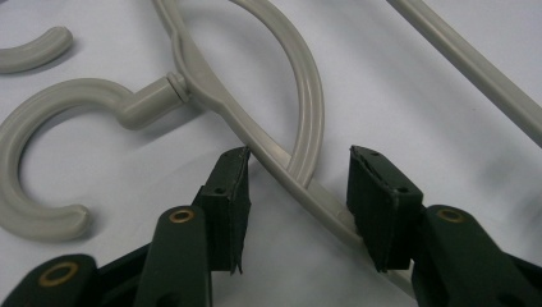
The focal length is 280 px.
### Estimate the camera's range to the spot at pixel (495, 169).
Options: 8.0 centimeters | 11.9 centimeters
11.9 centimeters

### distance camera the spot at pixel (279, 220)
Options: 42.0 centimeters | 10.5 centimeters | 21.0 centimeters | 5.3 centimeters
10.5 centimeters

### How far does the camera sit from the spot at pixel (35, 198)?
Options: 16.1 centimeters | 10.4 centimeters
10.4 centimeters

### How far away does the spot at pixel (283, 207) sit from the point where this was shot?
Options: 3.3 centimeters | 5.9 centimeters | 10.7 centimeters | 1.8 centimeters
10.7 centimeters

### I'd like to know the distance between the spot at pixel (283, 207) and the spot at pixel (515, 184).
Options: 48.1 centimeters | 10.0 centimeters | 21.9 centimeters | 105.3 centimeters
10.0 centimeters

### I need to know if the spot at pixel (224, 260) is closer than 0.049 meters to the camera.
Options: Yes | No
No

